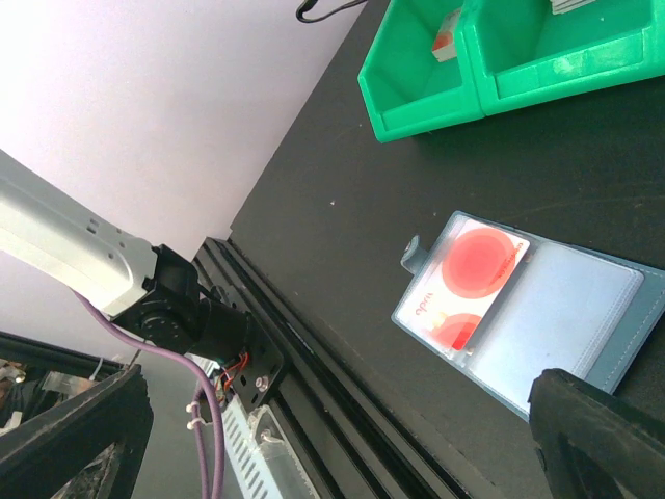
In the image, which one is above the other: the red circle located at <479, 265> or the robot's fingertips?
The red circle located at <479, 265>.
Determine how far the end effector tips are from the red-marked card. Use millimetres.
209 mm.
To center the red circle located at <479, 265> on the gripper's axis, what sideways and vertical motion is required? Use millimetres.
98 mm to the right, 60 mm down.
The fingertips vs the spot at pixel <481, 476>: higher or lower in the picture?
Higher.
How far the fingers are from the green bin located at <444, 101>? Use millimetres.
305 mm.
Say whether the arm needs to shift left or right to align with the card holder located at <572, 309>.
Right.
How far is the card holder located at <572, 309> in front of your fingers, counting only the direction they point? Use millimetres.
119 mm.
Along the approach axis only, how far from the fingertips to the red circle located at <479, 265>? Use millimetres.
178 mm.
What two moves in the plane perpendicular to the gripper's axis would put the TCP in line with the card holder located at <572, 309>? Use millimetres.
131 mm to the right, 56 mm down.
